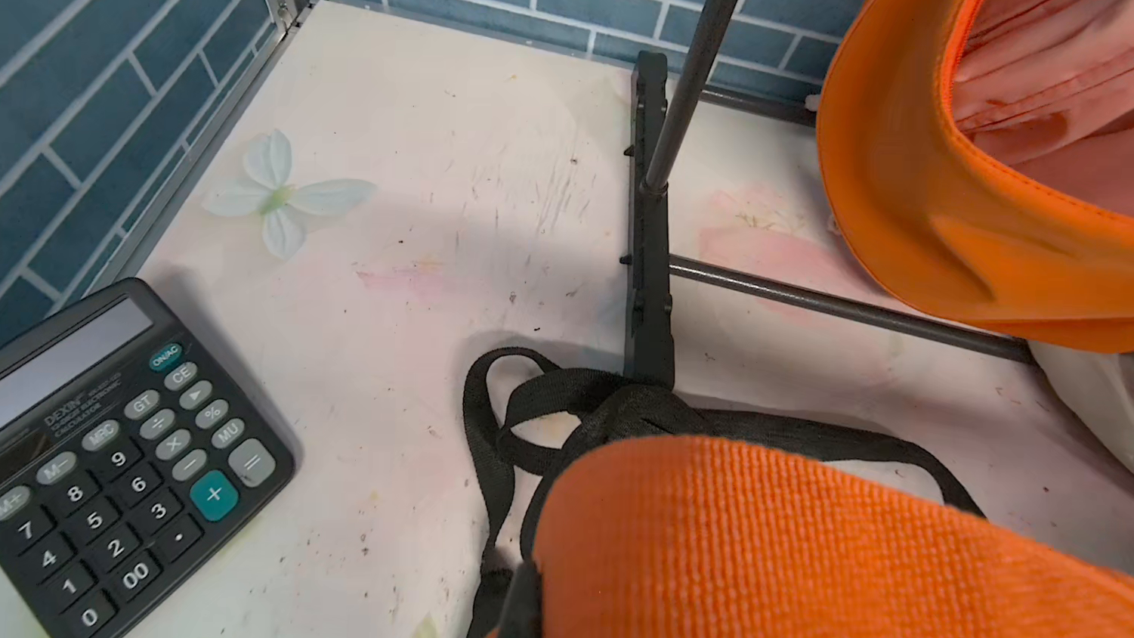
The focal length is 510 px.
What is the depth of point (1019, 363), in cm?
37.7
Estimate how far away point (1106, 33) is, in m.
0.213
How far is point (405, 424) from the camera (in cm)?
30.3
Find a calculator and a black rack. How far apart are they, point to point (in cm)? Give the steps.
Calculator: at (103, 451), depth ≈ 25.7 cm
Black rack: at (652, 237), depth ≈ 36.8 cm
Difference in the image plane ≈ 31.9 cm
Depth difference = 36.8 - 25.7 = 11.1 cm
Distance = √(difference in the image plane² + depth difference²) = √(31.9² + 11.1²) = 33.8 cm
